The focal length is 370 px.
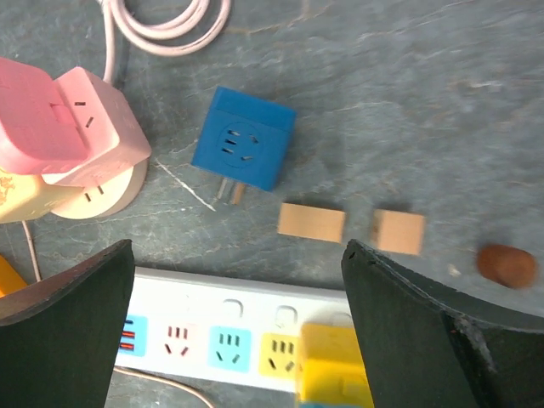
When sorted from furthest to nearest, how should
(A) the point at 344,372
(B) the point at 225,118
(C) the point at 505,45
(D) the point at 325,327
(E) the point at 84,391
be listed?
(C) the point at 505,45, (D) the point at 325,327, (B) the point at 225,118, (A) the point at 344,372, (E) the point at 84,391

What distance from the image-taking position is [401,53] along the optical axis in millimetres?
303

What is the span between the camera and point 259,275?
12.29 inches

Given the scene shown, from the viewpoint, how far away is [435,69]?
302 mm

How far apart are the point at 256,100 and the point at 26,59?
9.07 inches

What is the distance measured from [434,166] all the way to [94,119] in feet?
0.84

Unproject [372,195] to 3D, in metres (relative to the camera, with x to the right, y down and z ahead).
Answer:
(0.081, -0.006, 0.307)

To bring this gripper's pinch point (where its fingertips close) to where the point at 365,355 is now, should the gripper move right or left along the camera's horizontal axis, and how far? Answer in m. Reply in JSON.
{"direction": "right", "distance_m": 0.045}

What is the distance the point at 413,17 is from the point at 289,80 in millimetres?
109

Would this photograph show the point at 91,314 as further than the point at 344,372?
No

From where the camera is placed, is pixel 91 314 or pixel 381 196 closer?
pixel 91 314

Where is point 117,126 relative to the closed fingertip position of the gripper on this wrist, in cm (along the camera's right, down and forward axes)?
(-8.7, -6.8, 8.4)

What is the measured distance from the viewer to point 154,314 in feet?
0.94

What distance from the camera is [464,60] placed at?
30.1 cm

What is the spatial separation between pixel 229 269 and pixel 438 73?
23.3 cm

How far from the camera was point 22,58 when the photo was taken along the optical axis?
1.035ft

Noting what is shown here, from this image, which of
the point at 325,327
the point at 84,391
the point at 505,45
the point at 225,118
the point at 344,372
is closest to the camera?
the point at 84,391

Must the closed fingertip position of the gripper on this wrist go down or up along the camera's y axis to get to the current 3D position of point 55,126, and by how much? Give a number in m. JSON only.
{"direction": "up", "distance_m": 0.062}

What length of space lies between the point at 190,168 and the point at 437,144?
202 mm

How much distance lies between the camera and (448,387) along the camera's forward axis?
77 mm

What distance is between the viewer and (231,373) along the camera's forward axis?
0.29 m

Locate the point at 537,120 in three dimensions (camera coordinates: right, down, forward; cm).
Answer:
(20.5, -6.5, 30.0)

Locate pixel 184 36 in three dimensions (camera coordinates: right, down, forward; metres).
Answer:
(-0.076, -0.143, 0.309)

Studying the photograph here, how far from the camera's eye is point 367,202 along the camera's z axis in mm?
307

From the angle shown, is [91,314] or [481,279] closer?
[91,314]

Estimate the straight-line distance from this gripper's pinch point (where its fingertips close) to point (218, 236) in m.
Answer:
0.17

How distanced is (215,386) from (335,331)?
125 millimetres
